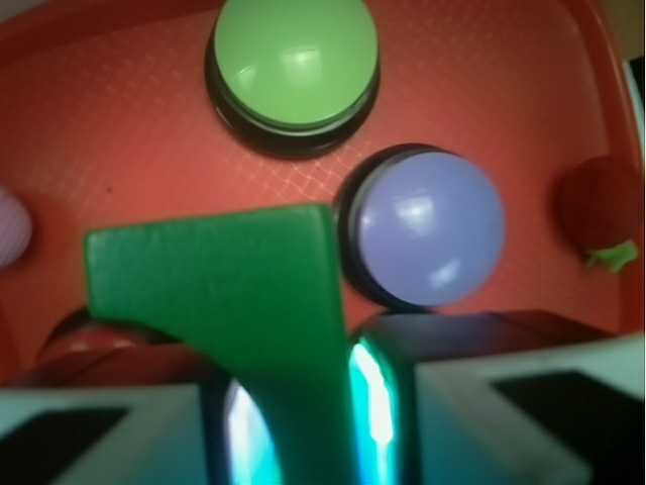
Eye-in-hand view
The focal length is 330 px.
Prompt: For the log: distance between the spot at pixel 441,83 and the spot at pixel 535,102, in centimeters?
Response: 6.1 cm

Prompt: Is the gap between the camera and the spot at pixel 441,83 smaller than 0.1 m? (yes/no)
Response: no

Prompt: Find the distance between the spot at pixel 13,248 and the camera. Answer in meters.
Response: 0.145 m

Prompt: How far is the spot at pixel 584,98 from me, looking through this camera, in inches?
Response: 7.4 in

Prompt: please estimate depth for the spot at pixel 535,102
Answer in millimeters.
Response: 183 mm

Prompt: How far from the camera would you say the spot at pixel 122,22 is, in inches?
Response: 6.1 in

